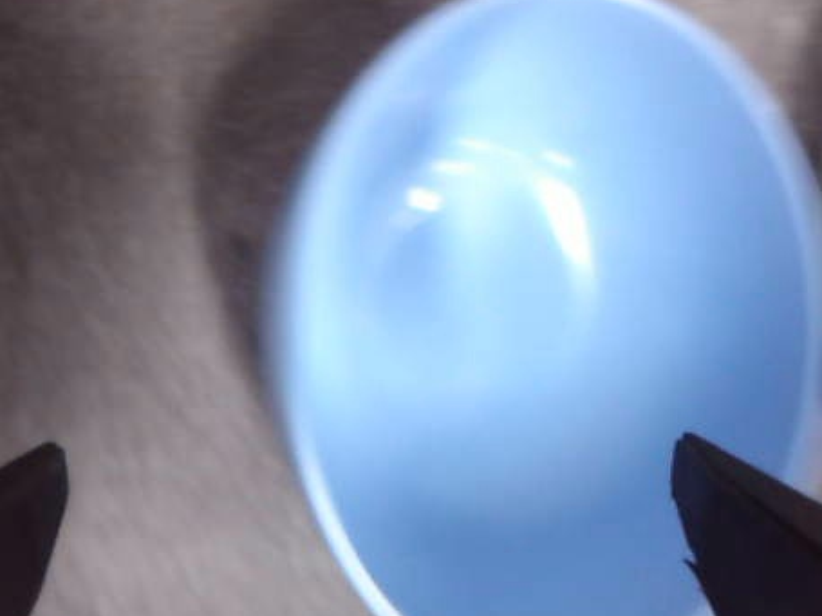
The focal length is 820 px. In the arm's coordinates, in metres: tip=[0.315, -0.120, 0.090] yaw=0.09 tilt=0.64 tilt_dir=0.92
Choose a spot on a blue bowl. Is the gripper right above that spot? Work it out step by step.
Blue bowl: at (553, 259)
Spot straight below the gripper: (241, 423)
Offset right in the image ≈ 0.082 m
Offset up in the image ≈ 0.040 m
Image right, in the arm's axes = (cos(yaw), sin(yaw)) = (cos(0.09), sin(0.09)) = (0.996, 0.090)
Image up, in the arm's axes = (-sin(yaw), cos(yaw)) = (-0.090, 0.996)
Move = offset right × image right + offset up × image up = 0.082 × (0.996, 0.090) + 0.040 × (-0.090, 0.996) = (0.078, 0.047) m
Target = tip + move = (0.315, -0.120) + (0.078, 0.047) = (0.393, -0.073) m
Distance to move = √(0.078² + 0.047²) = 0.091 m
Lined up (within 0.02 m)? 0.091 ≥ 0.02, so no
